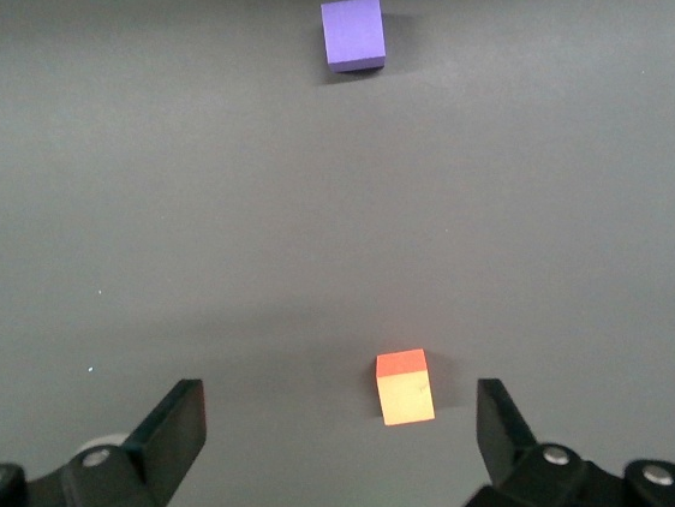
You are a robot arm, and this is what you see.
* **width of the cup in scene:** Not in view.
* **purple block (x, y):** (x=353, y=33)
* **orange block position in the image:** (x=406, y=389)
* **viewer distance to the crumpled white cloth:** Not in view.
